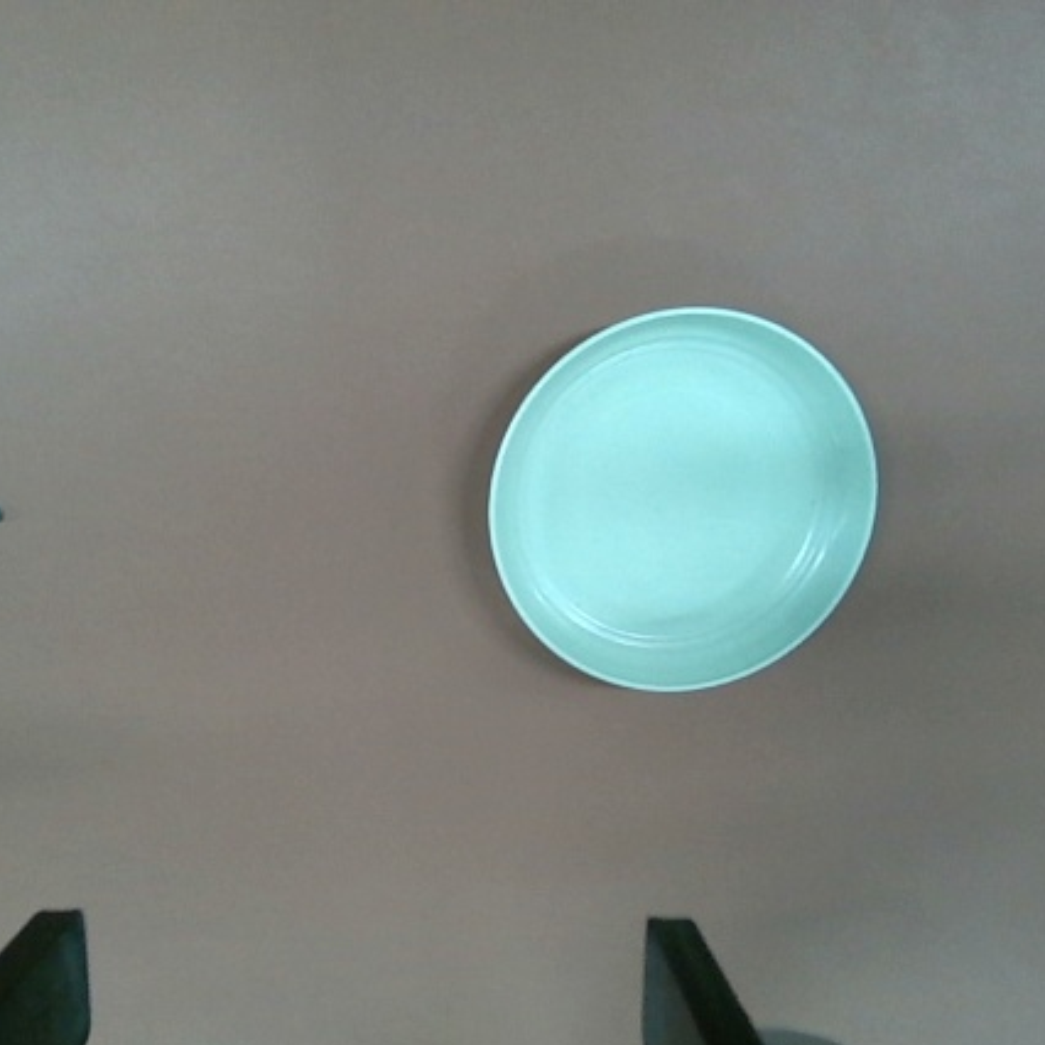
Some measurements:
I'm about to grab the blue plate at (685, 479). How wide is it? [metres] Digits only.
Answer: 0.199
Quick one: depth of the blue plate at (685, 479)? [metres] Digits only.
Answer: 0.500
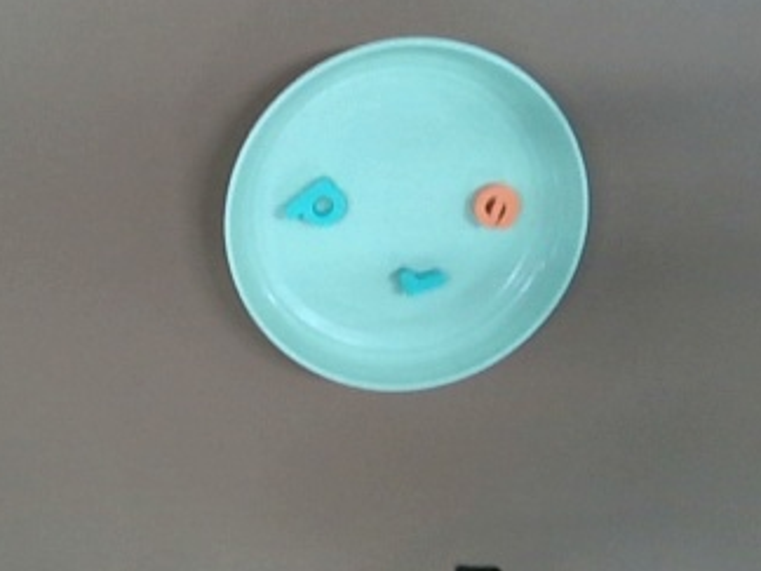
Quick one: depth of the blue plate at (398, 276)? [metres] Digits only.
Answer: 0.526
